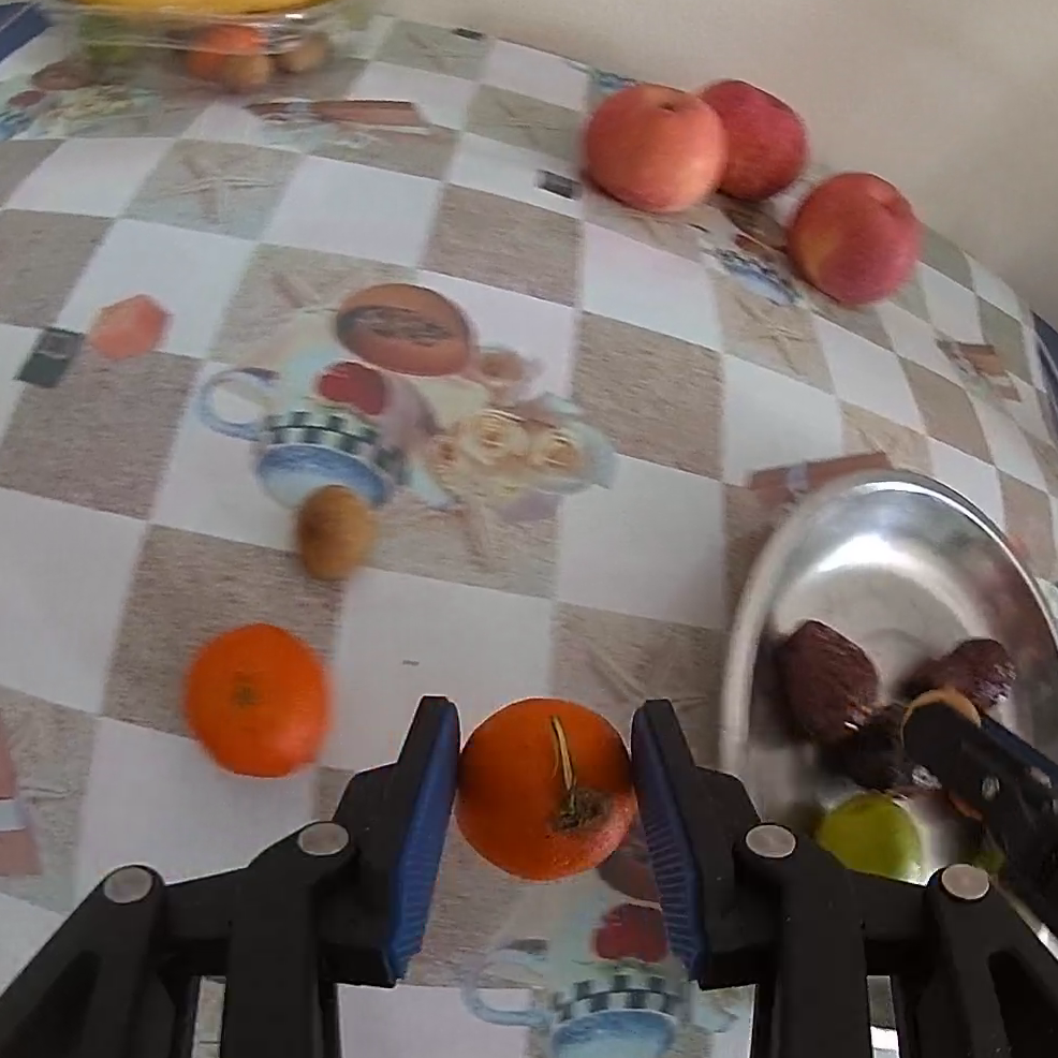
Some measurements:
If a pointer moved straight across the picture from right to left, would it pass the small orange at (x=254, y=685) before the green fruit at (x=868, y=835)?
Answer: No
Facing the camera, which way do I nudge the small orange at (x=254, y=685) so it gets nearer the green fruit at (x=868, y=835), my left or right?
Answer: Left
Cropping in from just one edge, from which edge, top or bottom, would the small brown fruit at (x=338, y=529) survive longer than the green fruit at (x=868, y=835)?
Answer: Bottom
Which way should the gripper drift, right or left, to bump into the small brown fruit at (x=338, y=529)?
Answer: Left
